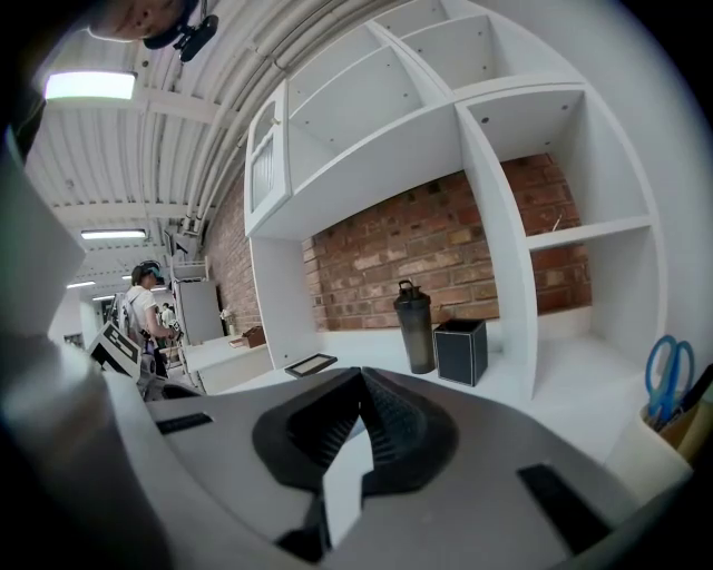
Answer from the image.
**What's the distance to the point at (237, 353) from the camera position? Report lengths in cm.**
roughly 88 cm

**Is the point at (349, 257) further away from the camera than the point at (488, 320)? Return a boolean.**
true

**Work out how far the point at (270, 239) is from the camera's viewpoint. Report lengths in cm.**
roughly 61 cm

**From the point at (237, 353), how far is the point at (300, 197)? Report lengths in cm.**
roughly 101 cm

